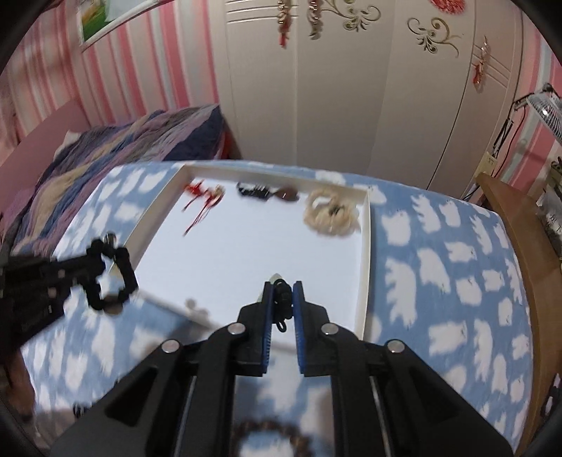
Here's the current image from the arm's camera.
Q: what is distance of the point at column 151, row 114 to the camera
A: Approximately 120.1 centimeters.
Q: Depth reading at the point at column 199, row 202?
A: Approximately 34.5 centimeters.
Q: Going by depth from the camera, is the point at column 159, row 241 the nearer one relative to the point at column 141, row 96?
A: Yes.
Q: Give the depth of the point at column 323, row 315 relative to the camera.
A: Approximately 8.6 centimeters.
Q: How far is the point at column 240, row 403 from me, looking through this camera?
A: Approximately 17.3 centimeters.
Q: Distance of the point at column 300, row 336 from the lens?
A: Approximately 7.6 centimeters.
